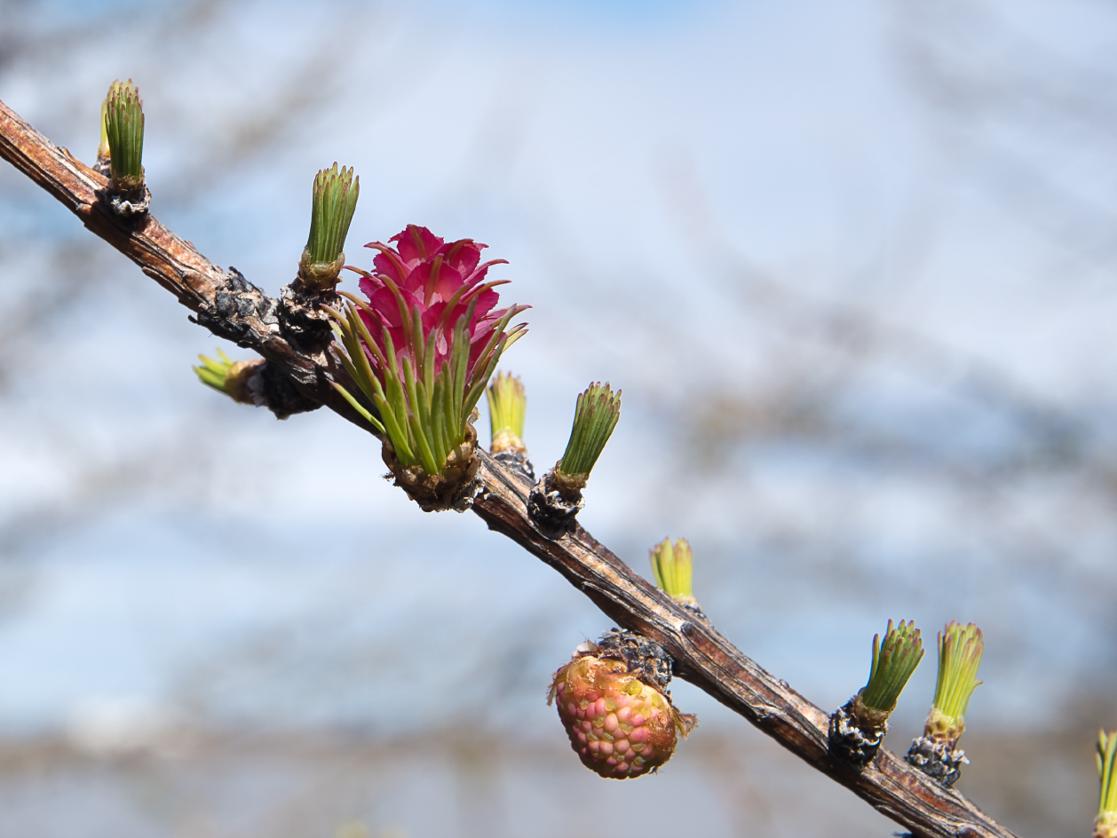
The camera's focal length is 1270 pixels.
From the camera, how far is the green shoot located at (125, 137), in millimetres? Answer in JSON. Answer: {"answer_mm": 79}
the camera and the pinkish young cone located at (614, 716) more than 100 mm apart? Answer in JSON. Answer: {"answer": false}
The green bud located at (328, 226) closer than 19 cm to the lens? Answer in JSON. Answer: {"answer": true}
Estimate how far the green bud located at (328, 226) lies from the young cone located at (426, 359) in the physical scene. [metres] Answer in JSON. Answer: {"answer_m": 0.011}
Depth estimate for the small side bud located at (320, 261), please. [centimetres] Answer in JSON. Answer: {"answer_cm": 8.1}
